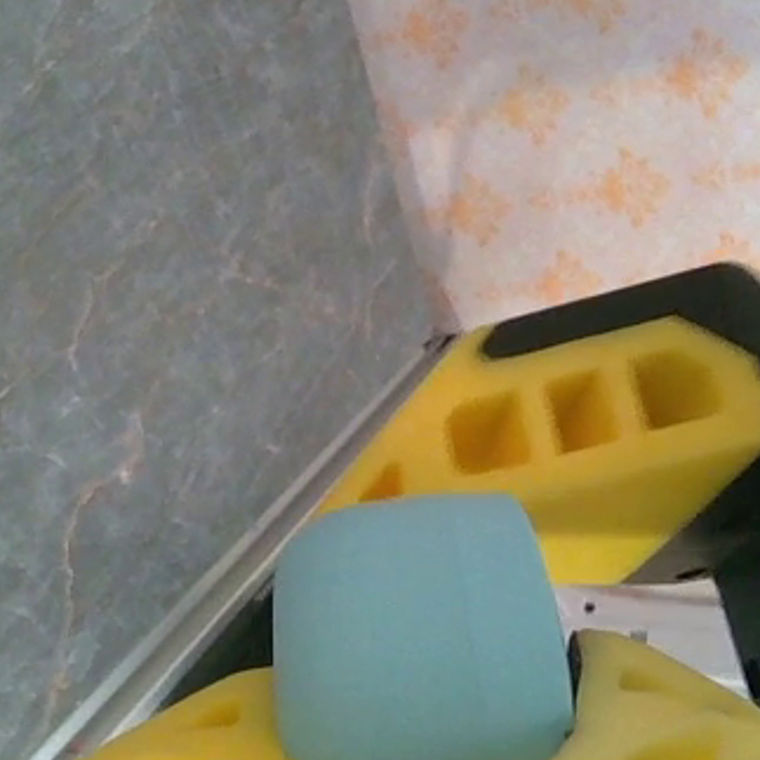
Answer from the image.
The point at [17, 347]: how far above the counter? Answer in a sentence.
Relative to the counter, the height of the point at [17, 347] is 0.0 cm.
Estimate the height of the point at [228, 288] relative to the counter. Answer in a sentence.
The point at [228, 288] is 0.0 cm above the counter.
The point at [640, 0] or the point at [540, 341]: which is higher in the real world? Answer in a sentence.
Of the point at [640, 0] and the point at [540, 341], the point at [540, 341] is higher.
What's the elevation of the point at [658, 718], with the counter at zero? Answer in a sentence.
Measured up from the counter, the point at [658, 718] is at 31.1 cm.
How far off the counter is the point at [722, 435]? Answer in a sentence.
Relative to the counter, the height of the point at [722, 435] is 31.0 cm.
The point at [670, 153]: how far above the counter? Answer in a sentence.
Relative to the counter, the height of the point at [670, 153] is 18.9 cm.
